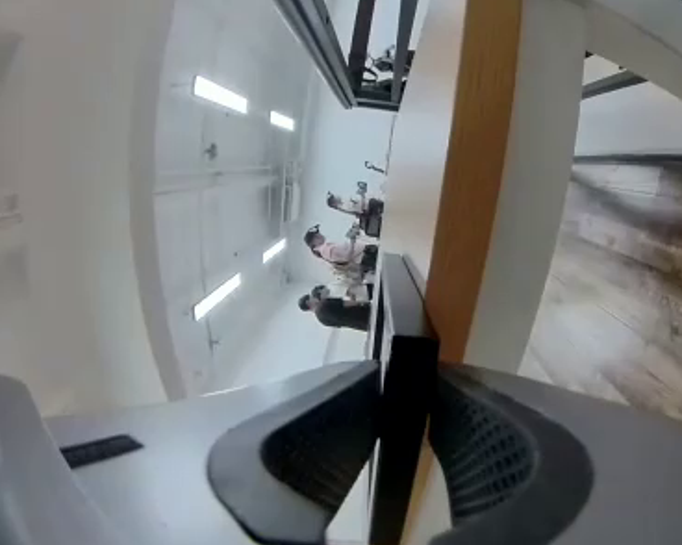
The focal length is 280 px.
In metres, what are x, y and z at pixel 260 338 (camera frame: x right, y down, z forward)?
(-1.641, 1.342, 5.813)

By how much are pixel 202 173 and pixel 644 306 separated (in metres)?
5.233

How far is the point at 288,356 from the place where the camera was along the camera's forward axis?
5524 millimetres

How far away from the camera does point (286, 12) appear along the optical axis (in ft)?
1.377

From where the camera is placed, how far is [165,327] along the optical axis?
2108 mm

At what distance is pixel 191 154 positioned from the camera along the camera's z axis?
4.018 meters

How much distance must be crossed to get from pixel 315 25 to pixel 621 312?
1.110 metres

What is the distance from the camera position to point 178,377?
2.293m

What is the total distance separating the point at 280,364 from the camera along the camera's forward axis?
17.486ft

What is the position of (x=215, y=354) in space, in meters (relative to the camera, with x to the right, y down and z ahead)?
(-2.230, 1.485, 4.991)

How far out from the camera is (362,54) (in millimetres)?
1032

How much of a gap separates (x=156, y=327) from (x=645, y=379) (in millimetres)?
2629

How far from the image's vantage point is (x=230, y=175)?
5104 millimetres

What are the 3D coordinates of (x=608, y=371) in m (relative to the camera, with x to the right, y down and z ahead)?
(0.768, 0.341, 0.601)

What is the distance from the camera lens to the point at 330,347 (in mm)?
5871
